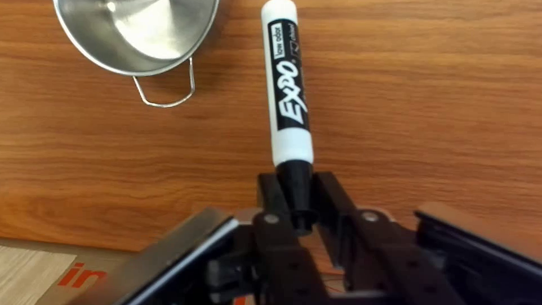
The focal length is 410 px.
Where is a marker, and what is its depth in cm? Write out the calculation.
Position in the image: (291, 139)
Edges: (269, 117), (307, 113)
Size in pixels = √((307 - 269)² + (117 - 113)²) = 38 px
True size ≈ 1.6 cm
Depth = focal length · true size / size in pixels = 410 · 1.6 / 38 = 17.3 cm
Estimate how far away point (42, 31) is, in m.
0.312
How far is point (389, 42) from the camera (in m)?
0.279
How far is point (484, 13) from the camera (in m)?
0.266
